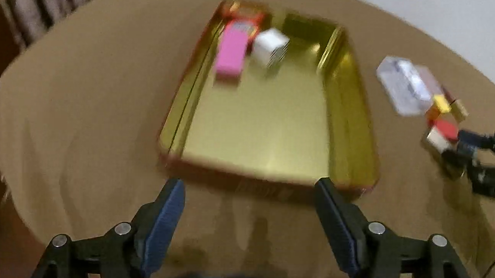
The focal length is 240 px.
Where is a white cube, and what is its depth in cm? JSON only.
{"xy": [270, 48], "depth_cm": 27.2}
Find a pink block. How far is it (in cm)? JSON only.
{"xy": [230, 54], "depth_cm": 27.0}
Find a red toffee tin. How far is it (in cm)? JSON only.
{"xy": [282, 136], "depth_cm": 24.1}
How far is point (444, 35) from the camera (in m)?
0.47
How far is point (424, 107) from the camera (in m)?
0.28
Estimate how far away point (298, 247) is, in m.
0.18
